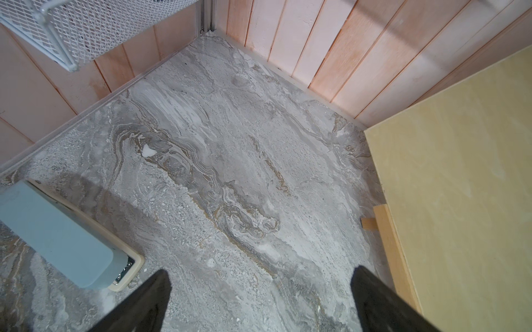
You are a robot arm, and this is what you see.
1. Measure the gap from the fingertips to the blue-grey stapler at (57, 230). In mm, please. No need to be exact.
204 millimetres.
